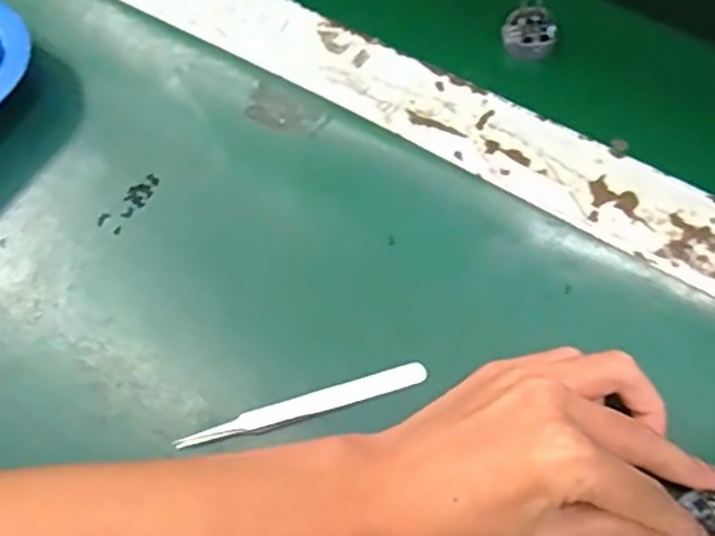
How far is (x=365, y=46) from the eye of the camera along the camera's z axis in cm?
40.4

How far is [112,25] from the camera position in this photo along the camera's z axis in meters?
0.41

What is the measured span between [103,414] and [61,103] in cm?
17.2

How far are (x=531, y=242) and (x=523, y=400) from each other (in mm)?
103

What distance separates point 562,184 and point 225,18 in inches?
8.23

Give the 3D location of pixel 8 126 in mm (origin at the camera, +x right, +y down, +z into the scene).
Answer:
(-184, -76, 398)

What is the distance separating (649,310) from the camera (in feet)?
1.12

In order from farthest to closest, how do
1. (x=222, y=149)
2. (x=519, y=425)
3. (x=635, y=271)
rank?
(x=222, y=149), (x=635, y=271), (x=519, y=425)

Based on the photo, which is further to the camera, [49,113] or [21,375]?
[49,113]

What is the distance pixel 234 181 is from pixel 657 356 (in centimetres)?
22.3

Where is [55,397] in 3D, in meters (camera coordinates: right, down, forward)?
(-0.141, 0.060, 0.354)

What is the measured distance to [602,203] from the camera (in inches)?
14.25

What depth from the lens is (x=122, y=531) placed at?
288 millimetres

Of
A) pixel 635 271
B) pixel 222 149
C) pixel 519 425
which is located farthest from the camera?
pixel 222 149

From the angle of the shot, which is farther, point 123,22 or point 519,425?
point 123,22

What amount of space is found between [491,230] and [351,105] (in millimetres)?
101

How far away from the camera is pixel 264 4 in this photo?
1.369 feet

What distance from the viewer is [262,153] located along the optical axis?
382mm

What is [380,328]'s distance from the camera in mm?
351

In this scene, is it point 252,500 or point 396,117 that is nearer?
point 252,500

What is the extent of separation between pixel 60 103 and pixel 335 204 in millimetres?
164

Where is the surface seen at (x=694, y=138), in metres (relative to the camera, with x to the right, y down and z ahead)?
(0.240, -0.093, 0.515)

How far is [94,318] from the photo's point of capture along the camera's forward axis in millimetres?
363
